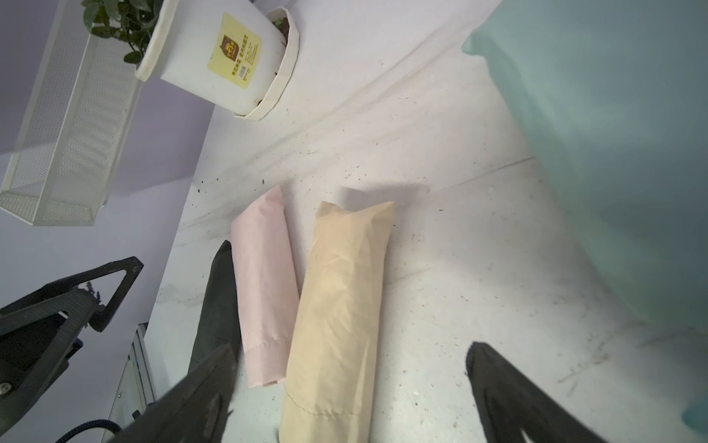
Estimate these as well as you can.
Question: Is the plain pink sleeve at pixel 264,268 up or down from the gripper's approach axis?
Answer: down

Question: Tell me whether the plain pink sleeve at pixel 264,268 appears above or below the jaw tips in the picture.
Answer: above

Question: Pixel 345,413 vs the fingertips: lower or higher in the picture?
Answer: lower

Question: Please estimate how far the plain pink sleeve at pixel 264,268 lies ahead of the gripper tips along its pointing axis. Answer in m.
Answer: approximately 0.137 m

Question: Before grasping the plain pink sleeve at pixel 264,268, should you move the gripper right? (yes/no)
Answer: no

